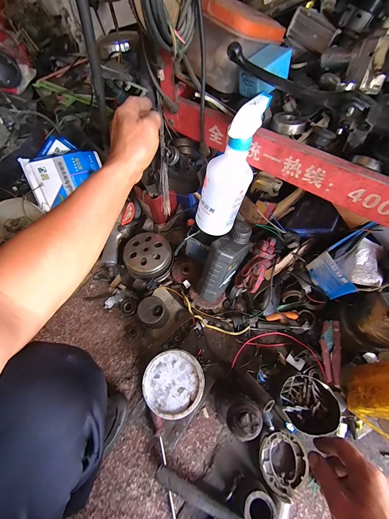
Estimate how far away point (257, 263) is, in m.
0.555
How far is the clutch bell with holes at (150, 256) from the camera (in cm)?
66.6
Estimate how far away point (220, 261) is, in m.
0.536
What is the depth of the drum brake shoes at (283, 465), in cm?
47.5
